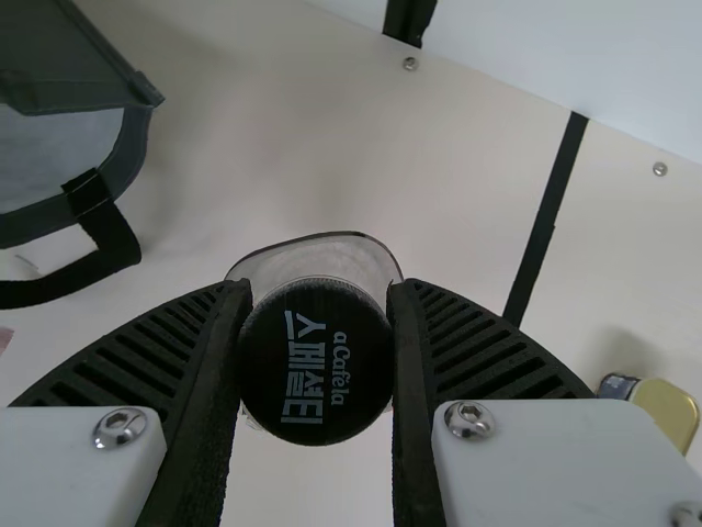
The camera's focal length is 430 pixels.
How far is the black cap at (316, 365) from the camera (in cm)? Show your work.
Real size ≈ 3.9 cm
Edges: (316, 278), (316, 445)
Size in pixels = 445 - 278 = 167 px
Depth = focal length · real size / size in pixels = 430 · 3.9 / 167 = 10.0 cm
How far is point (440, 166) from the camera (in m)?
0.394
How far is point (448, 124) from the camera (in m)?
0.399
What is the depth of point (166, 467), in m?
0.062
